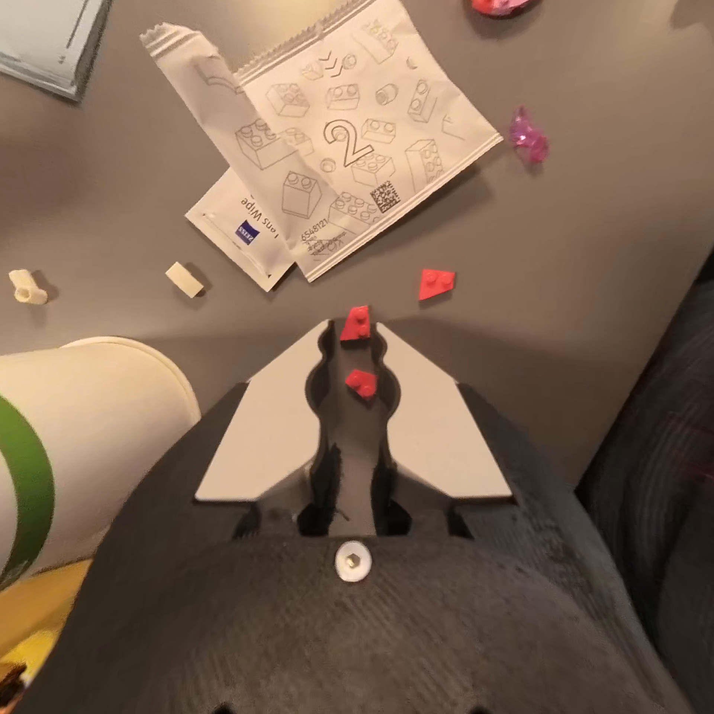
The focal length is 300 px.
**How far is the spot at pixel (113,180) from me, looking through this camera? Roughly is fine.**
15 cm.

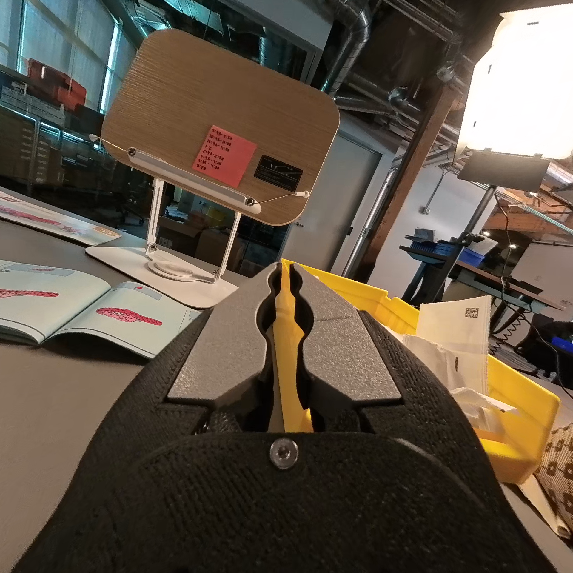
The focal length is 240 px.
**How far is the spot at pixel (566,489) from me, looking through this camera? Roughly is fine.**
21 cm.

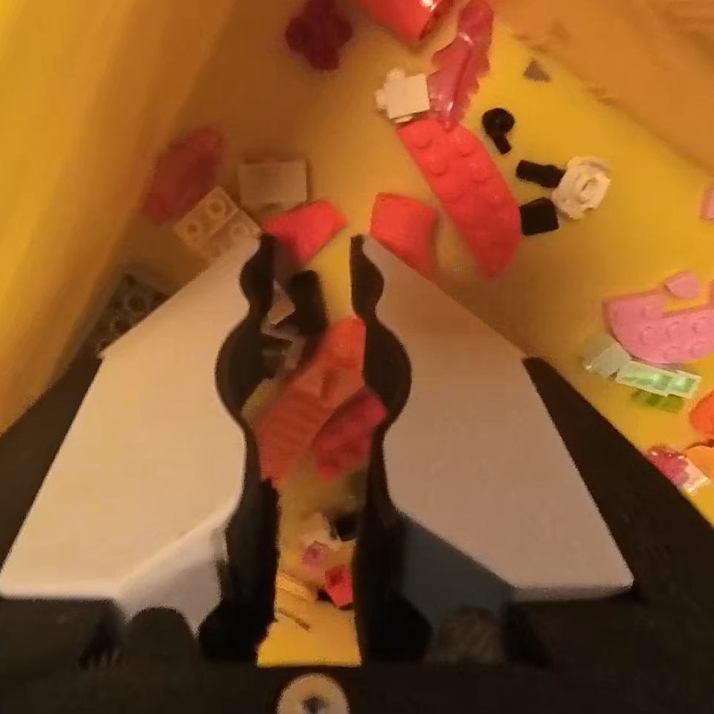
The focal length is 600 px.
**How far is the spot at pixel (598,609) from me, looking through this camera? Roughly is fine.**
7 cm.

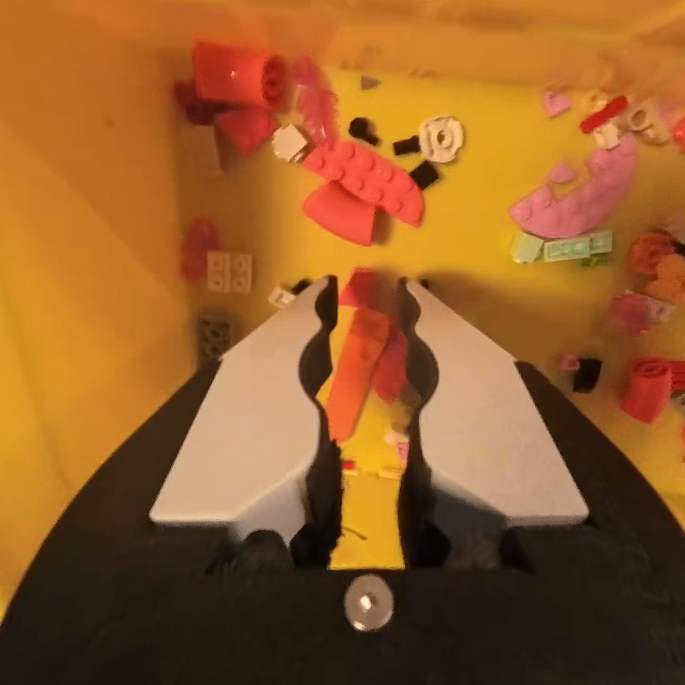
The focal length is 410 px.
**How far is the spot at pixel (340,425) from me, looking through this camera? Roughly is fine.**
20 cm.

